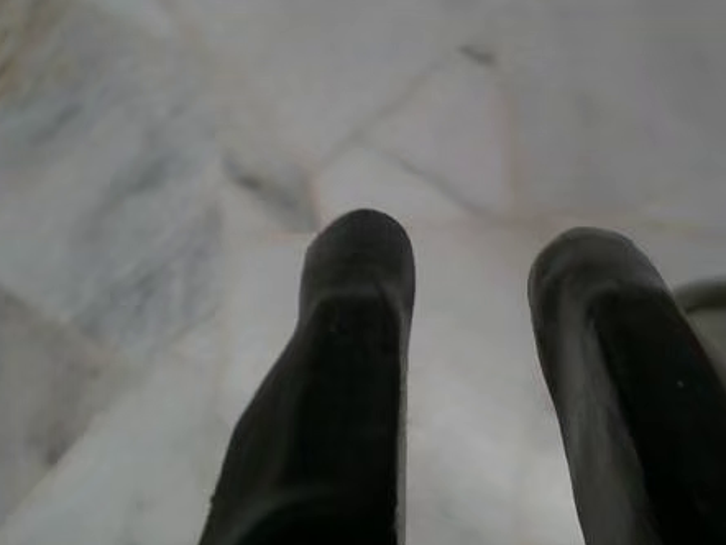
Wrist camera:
[INFO] distant one of the spot at pixel (166, 183), the spot at pixel (498, 68): spot at pixel (166, 183)
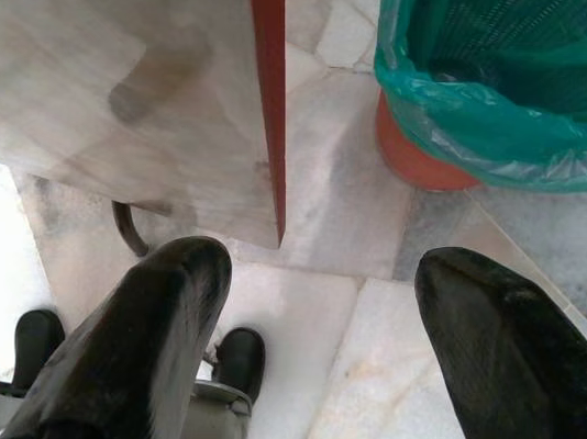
[INFO] distant one of the spot at pixel (562, 356), the spot at pixel (259, 372): spot at pixel (259, 372)
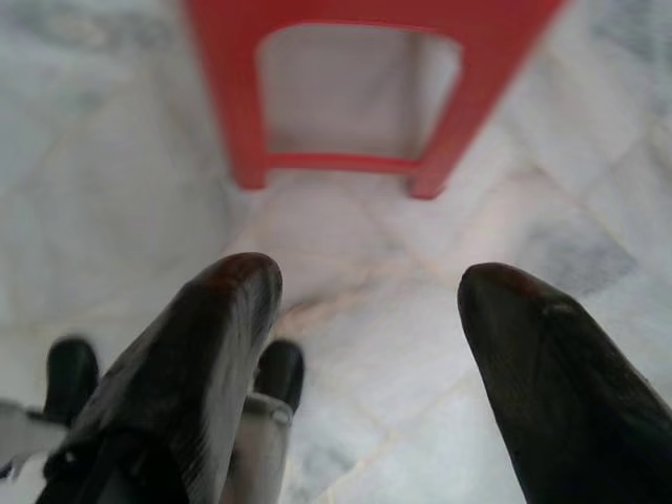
[INFO] distant one of the spot at pixel (408, 261), the spot at pixel (192, 356): spot at pixel (408, 261)
